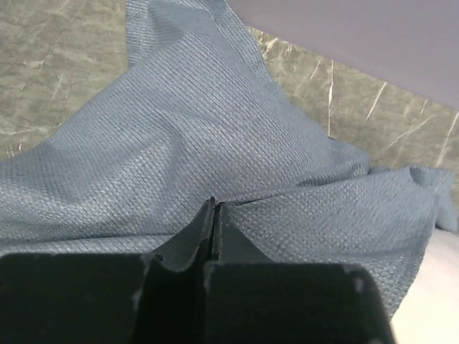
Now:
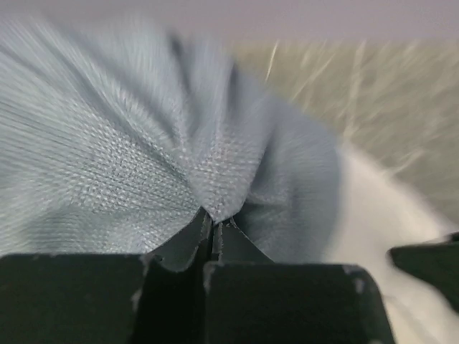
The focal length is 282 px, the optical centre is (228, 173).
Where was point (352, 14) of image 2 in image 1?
out of view
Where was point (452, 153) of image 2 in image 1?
out of view
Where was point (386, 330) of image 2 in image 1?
on the gripper
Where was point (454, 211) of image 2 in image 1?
out of view
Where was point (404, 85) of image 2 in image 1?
out of view
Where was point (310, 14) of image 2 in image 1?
out of view
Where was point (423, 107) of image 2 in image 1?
out of view
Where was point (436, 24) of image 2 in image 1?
out of view
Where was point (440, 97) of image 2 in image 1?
out of view
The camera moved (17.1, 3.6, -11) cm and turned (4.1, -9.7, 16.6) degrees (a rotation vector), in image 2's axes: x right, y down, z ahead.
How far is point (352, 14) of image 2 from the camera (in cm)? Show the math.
Match in image 1: out of view, so can't triangulate
Depth by eye ≈ 40.7 cm
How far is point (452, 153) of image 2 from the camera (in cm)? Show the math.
Match in image 1: out of view, so can't triangulate
Depth by eye ≈ 48.8 cm
